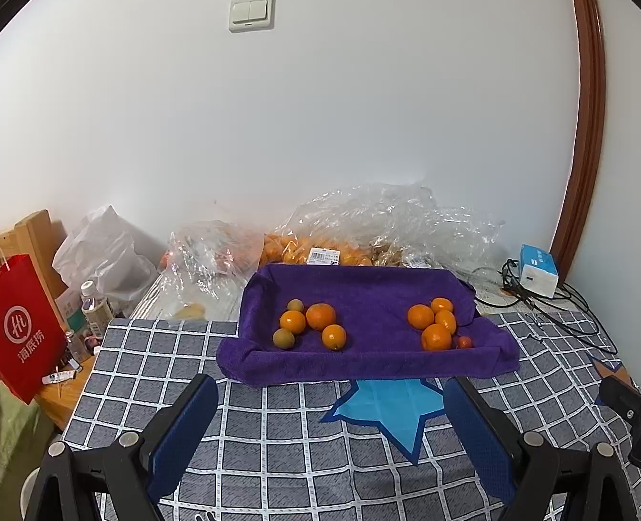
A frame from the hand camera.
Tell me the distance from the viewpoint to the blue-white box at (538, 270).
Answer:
48.9cm or so.
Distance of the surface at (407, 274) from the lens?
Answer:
Approximately 49.3cm.
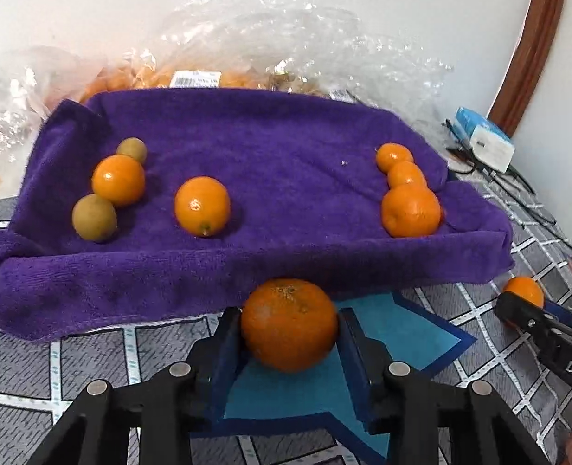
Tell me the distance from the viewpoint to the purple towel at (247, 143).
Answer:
23.9cm or so.
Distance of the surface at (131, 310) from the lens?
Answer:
Approximately 10.9cm.
